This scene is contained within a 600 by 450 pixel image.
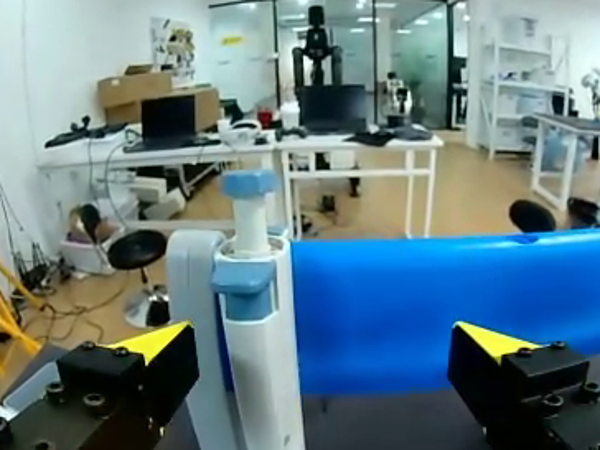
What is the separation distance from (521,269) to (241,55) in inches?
232.21

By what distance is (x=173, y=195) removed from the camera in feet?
9.065

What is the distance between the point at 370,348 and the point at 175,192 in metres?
2.881

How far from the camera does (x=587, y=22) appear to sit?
2.946 metres

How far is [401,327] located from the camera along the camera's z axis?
0.136 metres

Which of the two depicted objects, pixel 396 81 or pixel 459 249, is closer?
pixel 459 249

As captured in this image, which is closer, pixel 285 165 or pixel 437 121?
pixel 285 165

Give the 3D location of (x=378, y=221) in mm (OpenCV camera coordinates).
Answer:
(568, -20, 2505)

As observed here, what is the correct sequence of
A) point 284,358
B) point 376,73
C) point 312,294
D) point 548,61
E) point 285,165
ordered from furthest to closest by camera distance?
point 376,73
point 548,61
point 285,165
point 312,294
point 284,358

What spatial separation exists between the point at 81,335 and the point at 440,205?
2.658m

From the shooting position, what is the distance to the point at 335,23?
15.995ft

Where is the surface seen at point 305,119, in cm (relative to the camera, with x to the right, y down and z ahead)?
(3.0, -60.5, 195.4)

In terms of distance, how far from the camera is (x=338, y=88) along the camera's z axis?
1.875 metres

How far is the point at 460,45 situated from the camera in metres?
4.610

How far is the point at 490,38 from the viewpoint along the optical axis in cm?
346.6

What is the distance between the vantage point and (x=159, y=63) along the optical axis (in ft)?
11.749

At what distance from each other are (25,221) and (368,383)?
2.566 meters
